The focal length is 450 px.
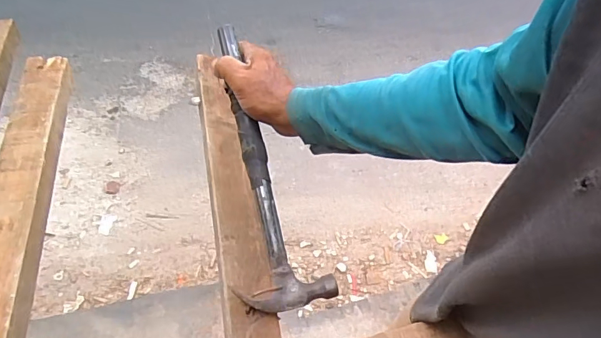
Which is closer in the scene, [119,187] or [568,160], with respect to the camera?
[568,160]

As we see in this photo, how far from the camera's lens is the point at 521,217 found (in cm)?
27.6

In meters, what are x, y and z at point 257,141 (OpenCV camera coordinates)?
(-0.048, -0.031, 0.505)

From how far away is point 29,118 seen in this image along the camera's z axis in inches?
24.08

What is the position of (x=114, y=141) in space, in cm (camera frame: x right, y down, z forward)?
(-71.8, -10.5, 173.3)

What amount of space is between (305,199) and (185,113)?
2.131 ft

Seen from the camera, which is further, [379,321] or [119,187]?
[119,187]

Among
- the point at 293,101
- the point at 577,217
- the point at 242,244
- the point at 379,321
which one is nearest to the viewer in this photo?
the point at 577,217

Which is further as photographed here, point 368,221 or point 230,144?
point 368,221

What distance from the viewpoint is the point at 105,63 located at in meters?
2.039

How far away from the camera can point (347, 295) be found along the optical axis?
136.9 cm

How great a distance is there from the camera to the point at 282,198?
1612mm

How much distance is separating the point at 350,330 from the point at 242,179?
2.801 ft

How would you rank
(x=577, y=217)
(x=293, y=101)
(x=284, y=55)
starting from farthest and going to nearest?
(x=284, y=55), (x=293, y=101), (x=577, y=217)

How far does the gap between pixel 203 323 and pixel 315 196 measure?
23.46 inches

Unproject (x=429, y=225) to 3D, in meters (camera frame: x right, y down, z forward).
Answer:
(0.462, 0.202, 1.605)

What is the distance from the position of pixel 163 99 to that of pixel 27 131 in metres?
1.360

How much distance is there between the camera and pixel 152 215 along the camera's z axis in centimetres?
152.2

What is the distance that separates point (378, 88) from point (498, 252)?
209mm

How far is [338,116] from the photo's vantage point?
0.469m

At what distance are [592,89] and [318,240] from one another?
1324 millimetres

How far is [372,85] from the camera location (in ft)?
1.501

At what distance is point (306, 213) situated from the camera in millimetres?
1580
